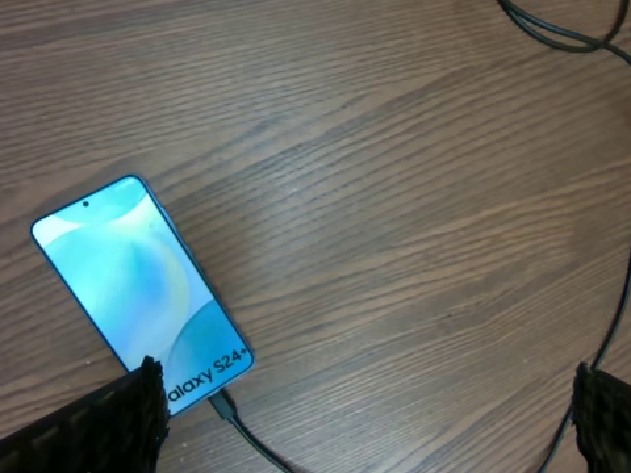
Q1. How long is the phone seen at x=111, y=243 in actual size?
A1. 6.2in

Q2. How wide is the phone seen at x=111, y=243, so I know how far to open the claw?
A2. 3.0in

